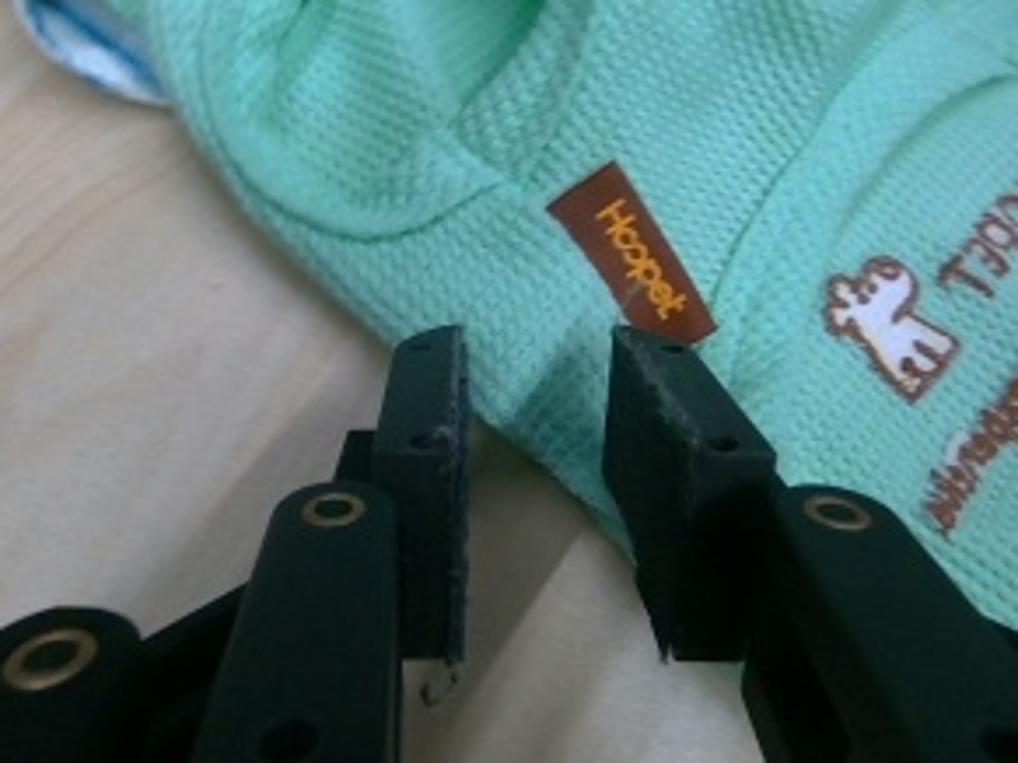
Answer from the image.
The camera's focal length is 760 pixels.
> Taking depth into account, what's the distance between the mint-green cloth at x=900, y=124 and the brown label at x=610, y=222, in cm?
About 6.5 cm.
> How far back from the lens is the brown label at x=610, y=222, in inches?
About 4.4 in.
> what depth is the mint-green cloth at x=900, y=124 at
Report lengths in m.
About 0.136 m.
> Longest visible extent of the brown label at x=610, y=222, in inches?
About 1.1 in.
